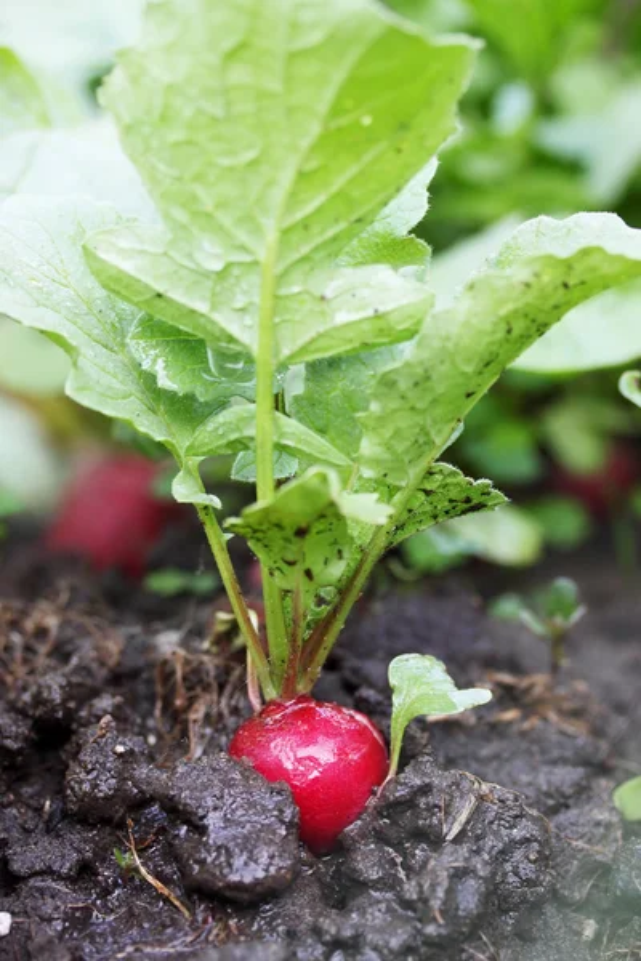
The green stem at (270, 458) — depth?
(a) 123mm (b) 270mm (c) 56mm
b
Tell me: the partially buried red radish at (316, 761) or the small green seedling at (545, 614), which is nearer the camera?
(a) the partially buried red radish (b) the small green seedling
a
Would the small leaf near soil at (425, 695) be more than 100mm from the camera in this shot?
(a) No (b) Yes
b
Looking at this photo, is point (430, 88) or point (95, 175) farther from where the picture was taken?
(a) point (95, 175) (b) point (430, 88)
a
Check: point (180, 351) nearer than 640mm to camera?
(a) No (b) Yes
b
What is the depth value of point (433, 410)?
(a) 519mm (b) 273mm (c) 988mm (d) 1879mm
b
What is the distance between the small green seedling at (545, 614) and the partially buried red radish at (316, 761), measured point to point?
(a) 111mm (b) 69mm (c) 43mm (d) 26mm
a
